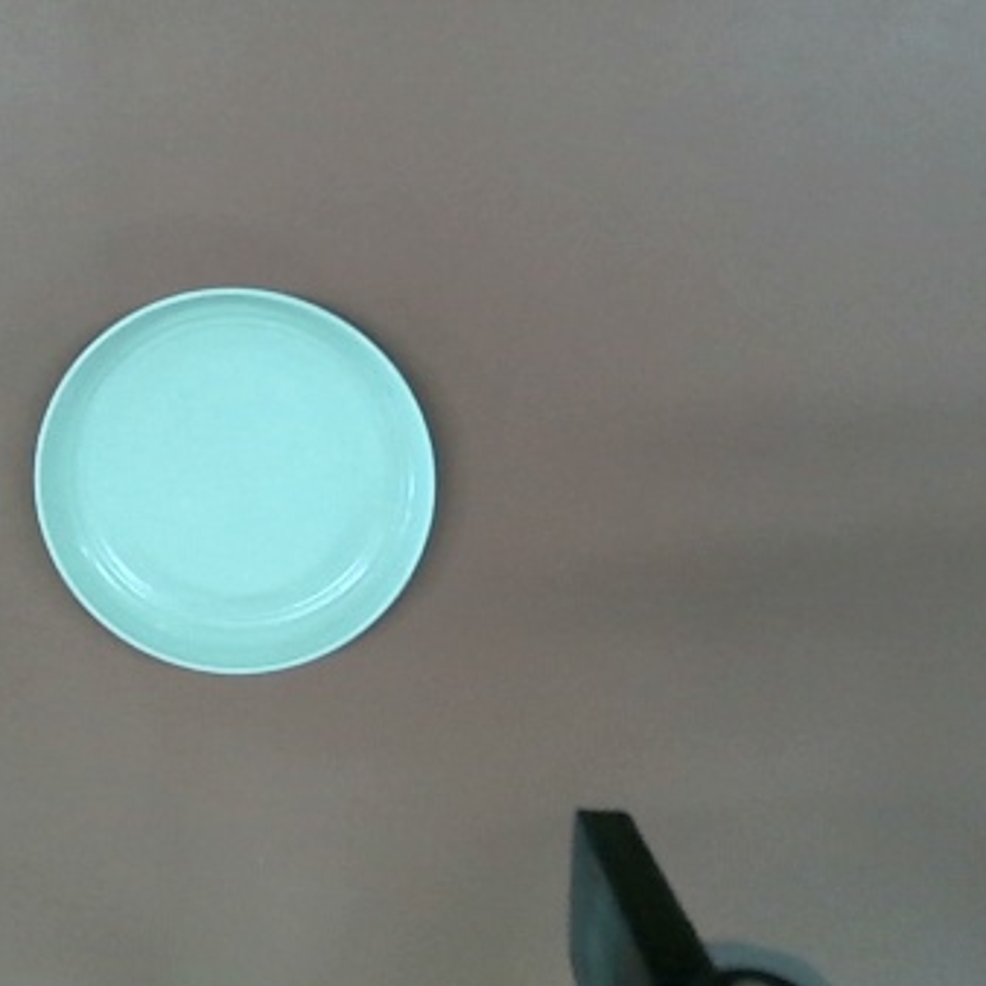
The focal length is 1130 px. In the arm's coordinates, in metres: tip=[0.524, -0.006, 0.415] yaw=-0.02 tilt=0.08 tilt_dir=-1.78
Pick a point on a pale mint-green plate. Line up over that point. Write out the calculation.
Pale mint-green plate: pixel (237, 456)
Going straight down, the gripper lands at: (306, 387)
Offset right in the image ≈ -0.035 m
Offset up in the image ≈ -0.036 m
Image right, in the arm's axes = (cos(yaw), sin(yaw)) = (cos(-0.02), sin(-0.02)) = (1.000, -0.020)
Image up, in the arm's axes = (-sin(yaw), cos(yaw)) = (0.020, 1.000)
Move = offset right · image right + offset up · image up = -0.035 · (1.000, -0.020) + (-0.036) · (0.020, 1.000) = (-0.036, -0.035) m
New position = tip + move = (0.524, -0.006) + (-0.036, -0.035) = (0.488, -0.041) m
Length of the move = √((-0.036)² + (-0.035)²) = 0.050 m
Lined up to begin with (within 0.02 m)? 0.050 ≥ 0.02, so no
